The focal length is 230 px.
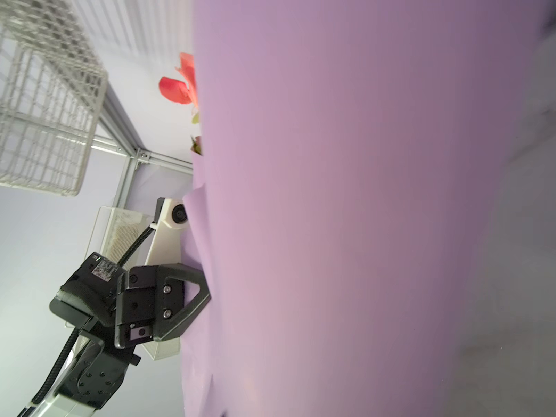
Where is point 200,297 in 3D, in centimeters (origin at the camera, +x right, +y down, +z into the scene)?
(-6.6, 7.1, 20.0)

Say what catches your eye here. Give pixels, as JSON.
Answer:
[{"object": "lilac paper", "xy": [341, 216]}]

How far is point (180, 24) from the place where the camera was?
0.752 ft

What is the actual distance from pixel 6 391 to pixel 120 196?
53.0 cm

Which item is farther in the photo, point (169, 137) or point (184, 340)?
point (169, 137)

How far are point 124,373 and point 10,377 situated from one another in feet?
2.054

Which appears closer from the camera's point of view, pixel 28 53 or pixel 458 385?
pixel 458 385

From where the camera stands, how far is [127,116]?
483 mm

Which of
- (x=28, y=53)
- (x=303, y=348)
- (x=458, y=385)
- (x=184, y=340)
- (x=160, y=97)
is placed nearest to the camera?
(x=303, y=348)

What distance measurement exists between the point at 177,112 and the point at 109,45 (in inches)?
5.76

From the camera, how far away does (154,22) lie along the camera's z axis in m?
0.232

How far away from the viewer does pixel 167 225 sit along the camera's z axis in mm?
261

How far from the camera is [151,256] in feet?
0.848

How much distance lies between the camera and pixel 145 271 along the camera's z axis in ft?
0.763

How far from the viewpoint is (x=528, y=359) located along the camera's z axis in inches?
5.09

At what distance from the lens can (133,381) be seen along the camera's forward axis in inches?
27.41

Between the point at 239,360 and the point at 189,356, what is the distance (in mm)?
138

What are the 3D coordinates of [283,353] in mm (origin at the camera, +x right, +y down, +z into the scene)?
(2, 56, 98)
